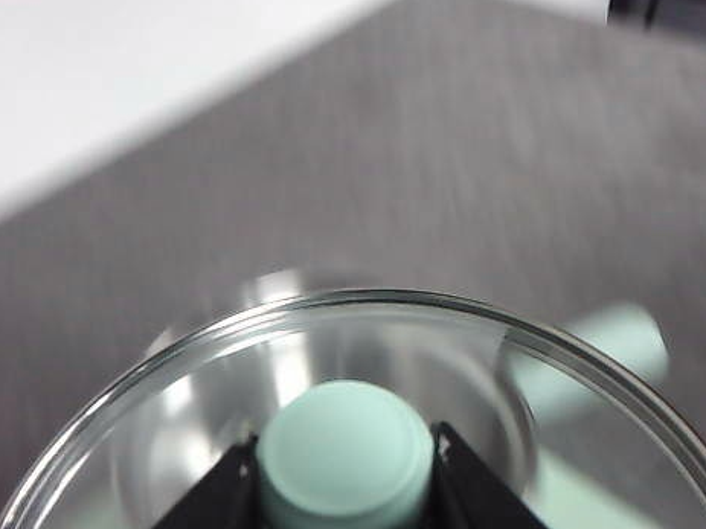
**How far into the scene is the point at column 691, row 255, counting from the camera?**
0.52 m

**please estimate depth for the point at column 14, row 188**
0.58 m

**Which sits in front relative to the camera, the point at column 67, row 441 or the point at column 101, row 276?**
The point at column 67, row 441

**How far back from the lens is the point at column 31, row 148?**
0.57 m

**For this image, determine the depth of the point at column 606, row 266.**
0.51 m

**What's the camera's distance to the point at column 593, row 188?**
0.57 m

